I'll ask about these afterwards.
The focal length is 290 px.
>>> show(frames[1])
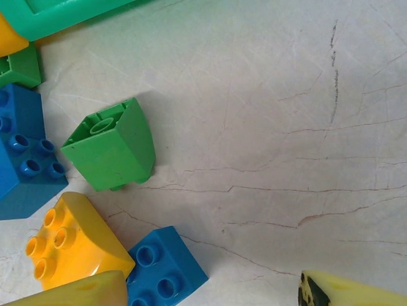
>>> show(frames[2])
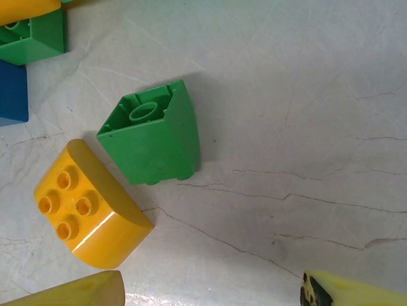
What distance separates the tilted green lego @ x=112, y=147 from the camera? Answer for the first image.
13 cm
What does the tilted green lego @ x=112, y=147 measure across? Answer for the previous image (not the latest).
4 cm
